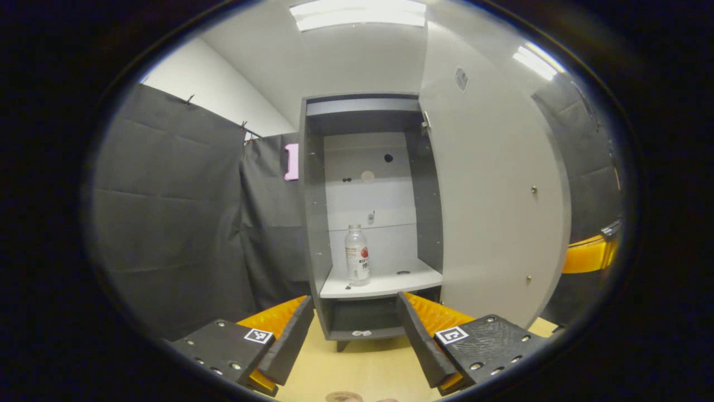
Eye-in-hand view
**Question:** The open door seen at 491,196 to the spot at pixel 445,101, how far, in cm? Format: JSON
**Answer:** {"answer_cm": 28.1}

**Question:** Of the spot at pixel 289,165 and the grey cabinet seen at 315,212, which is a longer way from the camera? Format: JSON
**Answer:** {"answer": "spot at pixel 289,165"}

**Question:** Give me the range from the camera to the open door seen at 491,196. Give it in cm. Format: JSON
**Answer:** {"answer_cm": 25.2}

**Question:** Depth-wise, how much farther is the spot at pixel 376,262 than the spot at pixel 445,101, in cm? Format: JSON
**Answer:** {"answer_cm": 40.9}

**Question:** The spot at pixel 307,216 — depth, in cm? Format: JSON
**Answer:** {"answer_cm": 45.2}

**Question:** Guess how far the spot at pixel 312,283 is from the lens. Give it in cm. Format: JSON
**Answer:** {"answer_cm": 43.6}

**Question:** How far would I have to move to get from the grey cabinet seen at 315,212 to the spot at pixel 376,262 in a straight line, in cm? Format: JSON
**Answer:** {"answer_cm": 39.2}

